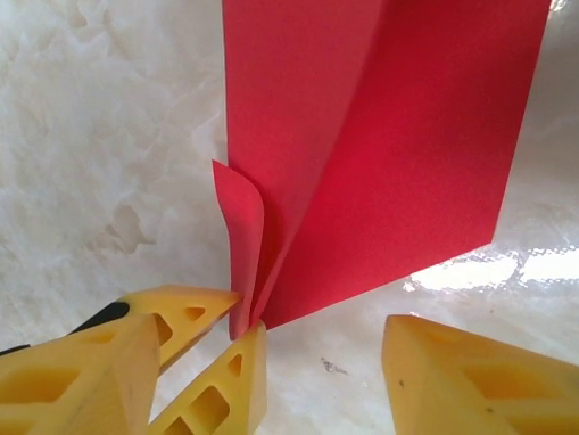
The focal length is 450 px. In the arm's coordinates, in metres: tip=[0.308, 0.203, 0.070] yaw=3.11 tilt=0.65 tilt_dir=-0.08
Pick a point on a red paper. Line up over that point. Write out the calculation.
Red paper: at (386, 10)
Spot straight below the gripper: (389, 217)
Error right in the image ≈ -0.006 m
Error up in the image ≈ 0.060 m
Image right, in the arm's axes = (cos(yaw), sin(yaw)) = (cos(3.11), sin(3.11)) = (-1.000, 0.032)
Image up, in the arm's axes = (-sin(yaw), cos(yaw)) = (-0.032, -1.000)
Move = error right * image right + error up * image up = -0.006 * (-1.000, 0.032) + 0.060 * (-0.032, -1.000) = (0.004, -0.060) m
Goal = tip + move = (0.308, 0.203) + (0.004, -0.060) = (0.312, 0.143) m
Distance to move = sqrt(0.004^2 + (-0.060)^2) = 0.060 m
Lined up before the move (within 0.02 m)? 0.060 >= 0.02, so no
